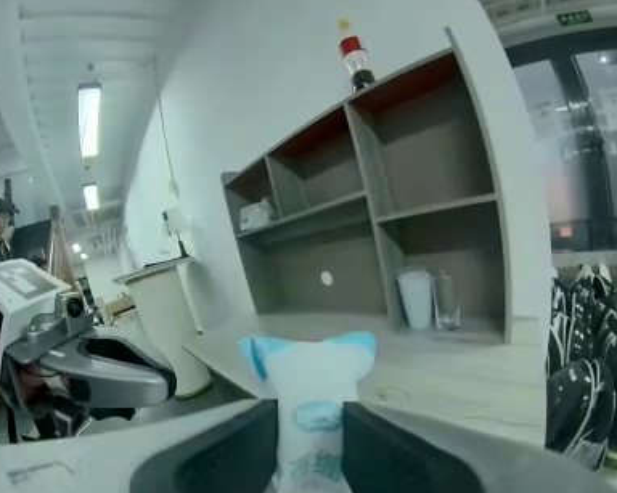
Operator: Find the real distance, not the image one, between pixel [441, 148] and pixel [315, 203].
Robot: The distance is about 42.0 centimeters.
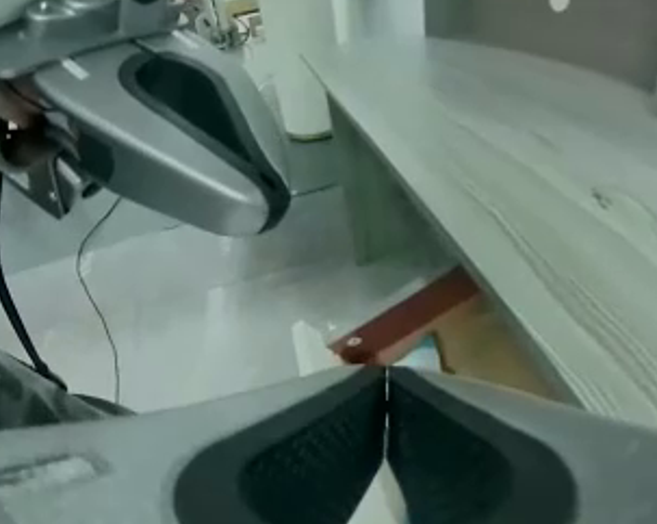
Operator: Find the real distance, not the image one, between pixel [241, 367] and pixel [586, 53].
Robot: The distance is about 114.8 centimeters.
